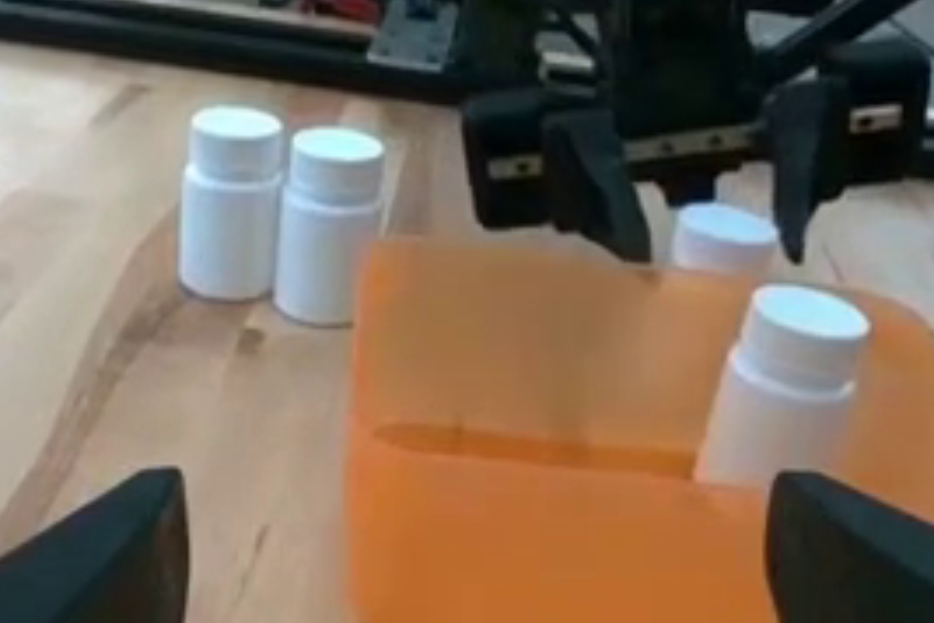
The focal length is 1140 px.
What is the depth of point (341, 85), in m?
0.710
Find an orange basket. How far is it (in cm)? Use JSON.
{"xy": [547, 551], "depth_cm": 28.2}
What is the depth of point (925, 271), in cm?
55.2
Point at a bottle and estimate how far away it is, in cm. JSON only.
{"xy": [225, 218], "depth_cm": 44.0}
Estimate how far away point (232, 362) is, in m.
0.408
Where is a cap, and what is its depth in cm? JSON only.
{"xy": [236, 131], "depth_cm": 43.0}
